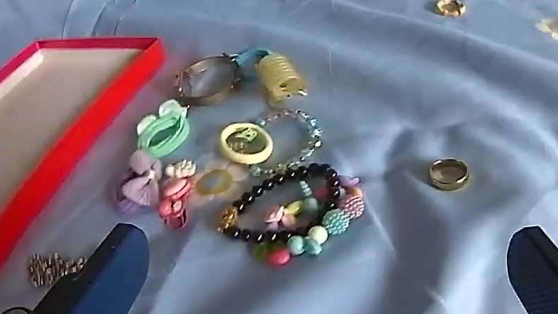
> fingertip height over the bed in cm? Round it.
about 7 centimetres
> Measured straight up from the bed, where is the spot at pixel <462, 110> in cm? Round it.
about 0 centimetres
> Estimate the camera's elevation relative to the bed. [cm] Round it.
about 18 centimetres
